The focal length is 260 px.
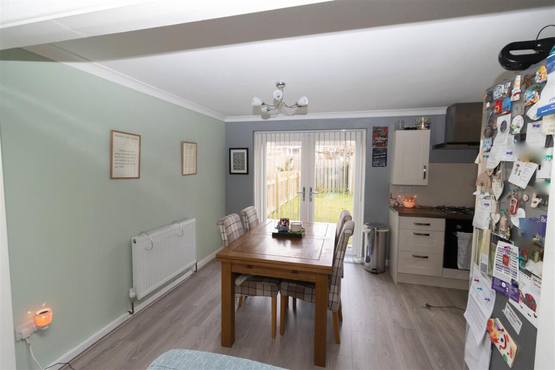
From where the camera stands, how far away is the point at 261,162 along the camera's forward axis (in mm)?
4461

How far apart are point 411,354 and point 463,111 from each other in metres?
2.85

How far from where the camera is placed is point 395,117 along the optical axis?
380cm

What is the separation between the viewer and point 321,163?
13.7 feet

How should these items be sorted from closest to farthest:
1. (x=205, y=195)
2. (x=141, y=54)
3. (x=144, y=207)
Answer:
(x=141, y=54) → (x=144, y=207) → (x=205, y=195)

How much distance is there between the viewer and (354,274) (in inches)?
143

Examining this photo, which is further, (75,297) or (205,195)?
(205,195)

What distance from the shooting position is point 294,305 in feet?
9.10

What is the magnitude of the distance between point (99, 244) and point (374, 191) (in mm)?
3518

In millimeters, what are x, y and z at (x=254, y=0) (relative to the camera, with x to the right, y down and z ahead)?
(-77, -613, 854)

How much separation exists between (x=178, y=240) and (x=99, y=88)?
1.80 m

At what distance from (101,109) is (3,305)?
1554mm

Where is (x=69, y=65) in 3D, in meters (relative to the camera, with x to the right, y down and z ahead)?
(-1.58, -0.91, 1.95)

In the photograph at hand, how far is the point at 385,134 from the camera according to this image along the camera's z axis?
3.84 m

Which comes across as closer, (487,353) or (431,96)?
(487,353)

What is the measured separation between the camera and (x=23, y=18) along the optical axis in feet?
3.24

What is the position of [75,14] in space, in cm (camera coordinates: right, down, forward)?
(-74, -62, 94)

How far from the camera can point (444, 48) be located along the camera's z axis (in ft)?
5.85

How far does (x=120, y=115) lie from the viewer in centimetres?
241

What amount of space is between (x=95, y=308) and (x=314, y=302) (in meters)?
1.89

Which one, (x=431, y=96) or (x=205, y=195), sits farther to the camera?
(x=205, y=195)

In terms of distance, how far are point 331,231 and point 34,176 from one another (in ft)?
8.46

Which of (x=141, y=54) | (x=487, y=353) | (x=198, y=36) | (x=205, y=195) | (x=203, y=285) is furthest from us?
(x=205, y=195)
